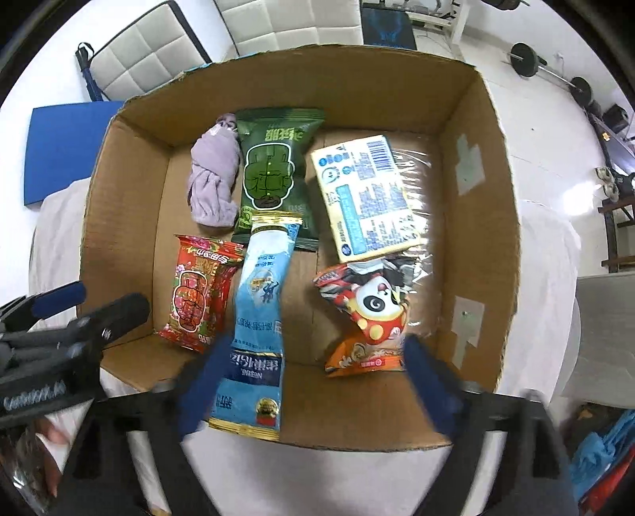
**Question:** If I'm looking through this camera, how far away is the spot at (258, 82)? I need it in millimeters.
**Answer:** 144 mm

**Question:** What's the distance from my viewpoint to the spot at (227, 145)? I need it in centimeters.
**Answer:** 18.4 cm

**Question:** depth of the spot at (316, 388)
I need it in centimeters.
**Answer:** 16.9 cm

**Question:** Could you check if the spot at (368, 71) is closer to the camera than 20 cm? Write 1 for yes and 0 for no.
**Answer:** 1

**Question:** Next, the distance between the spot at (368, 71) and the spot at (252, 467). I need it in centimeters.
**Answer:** 39.5 cm

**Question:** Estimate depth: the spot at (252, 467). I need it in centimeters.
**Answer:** 21.2 cm

